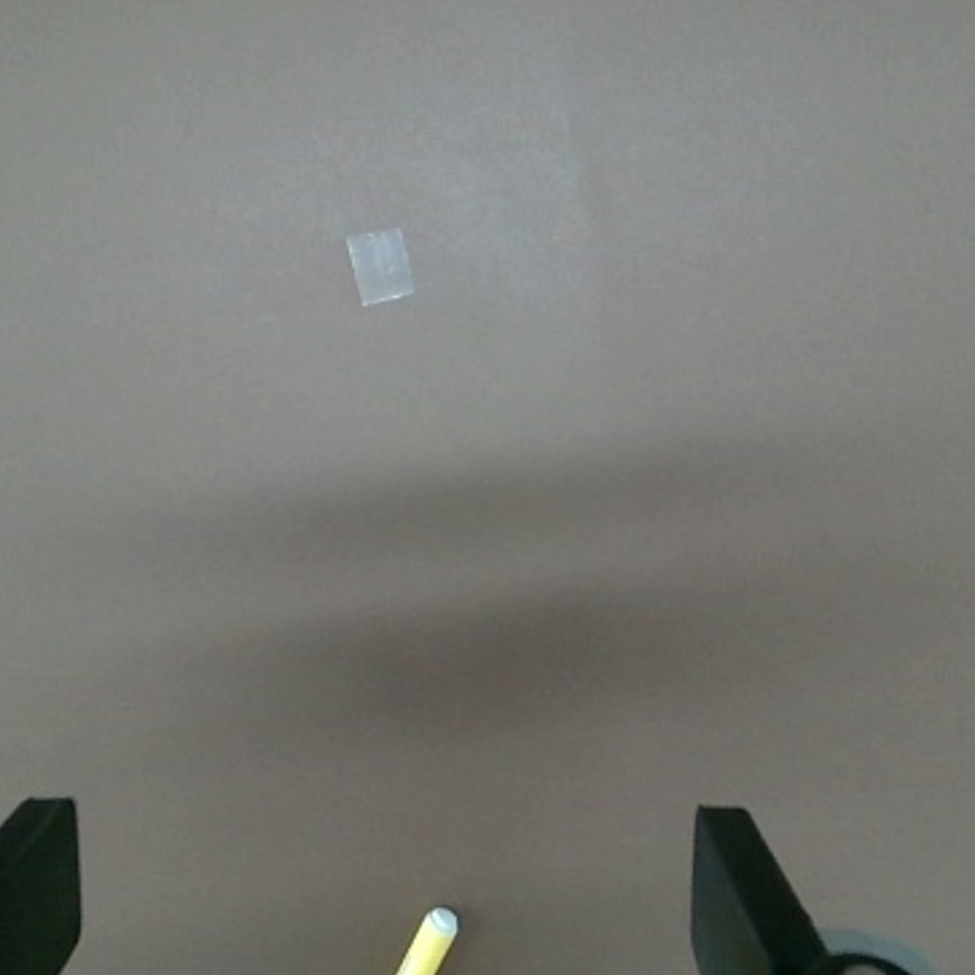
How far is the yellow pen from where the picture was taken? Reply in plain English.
The camera sees the yellow pen at a depth of 47.9 centimetres.
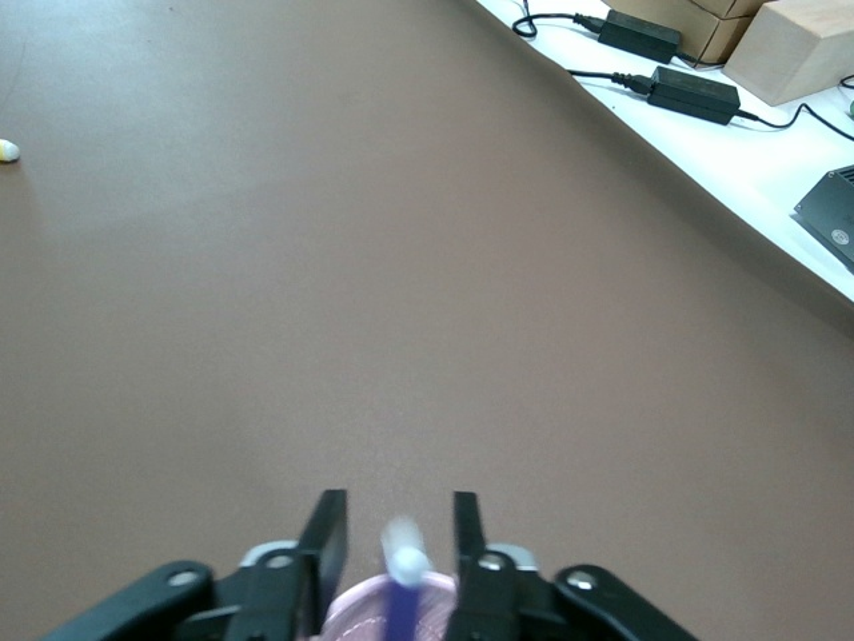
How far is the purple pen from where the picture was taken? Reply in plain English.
The camera sees the purple pen at a depth of 16.6 centimetres.
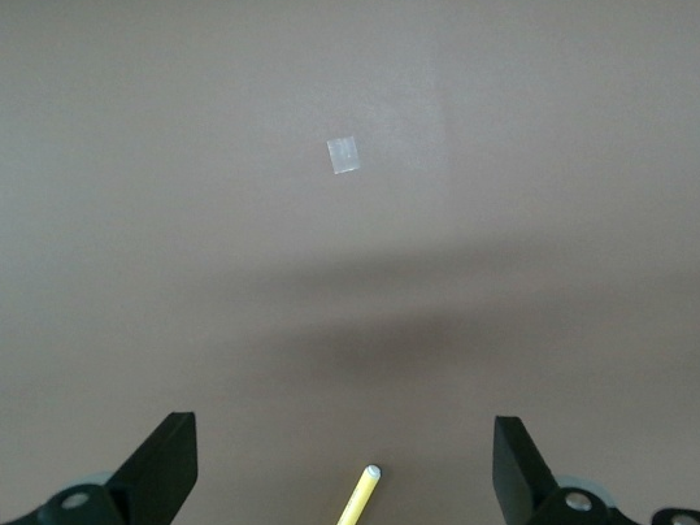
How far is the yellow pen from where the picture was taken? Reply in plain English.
The camera sees the yellow pen at a depth of 48.1 centimetres.
